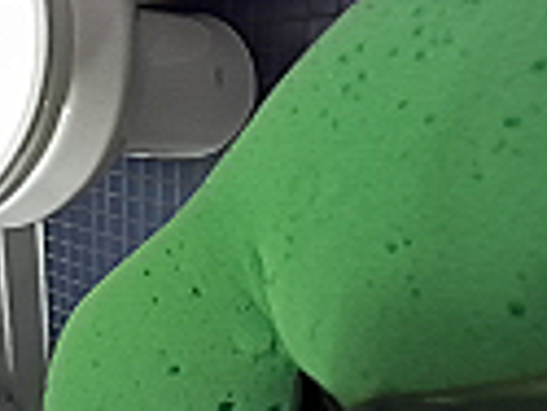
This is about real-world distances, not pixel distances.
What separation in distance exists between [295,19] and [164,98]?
0.255 m

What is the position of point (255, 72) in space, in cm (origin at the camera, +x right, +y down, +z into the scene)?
(-3.1, -23.7, 68.0)

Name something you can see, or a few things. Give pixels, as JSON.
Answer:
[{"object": "bright green sponge", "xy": [435, 198]}]

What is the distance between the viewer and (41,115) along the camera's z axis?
11.85 inches

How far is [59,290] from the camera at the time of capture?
106.2 centimetres

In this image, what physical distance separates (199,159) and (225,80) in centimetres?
17.8

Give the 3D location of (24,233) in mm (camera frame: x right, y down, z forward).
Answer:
(-685, 78, 1029)

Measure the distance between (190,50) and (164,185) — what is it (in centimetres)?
31.7

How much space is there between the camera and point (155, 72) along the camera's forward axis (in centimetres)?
55.9

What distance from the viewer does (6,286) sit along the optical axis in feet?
3.344

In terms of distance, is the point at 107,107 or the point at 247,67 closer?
the point at 107,107

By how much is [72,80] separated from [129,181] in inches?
23.20

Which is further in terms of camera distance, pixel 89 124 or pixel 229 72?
pixel 229 72

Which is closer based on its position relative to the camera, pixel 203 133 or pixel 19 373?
pixel 203 133

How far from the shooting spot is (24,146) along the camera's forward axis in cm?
31.8

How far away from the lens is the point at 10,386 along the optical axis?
41.87 inches

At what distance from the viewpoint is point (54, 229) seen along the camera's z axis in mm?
1023

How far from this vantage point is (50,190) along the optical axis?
374 millimetres
